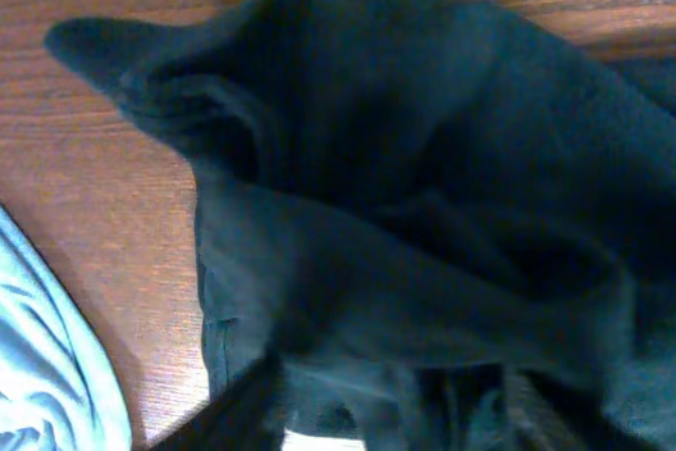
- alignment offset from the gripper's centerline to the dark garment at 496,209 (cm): right by 2.8, up by 2.4
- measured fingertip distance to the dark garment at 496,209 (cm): 5.0
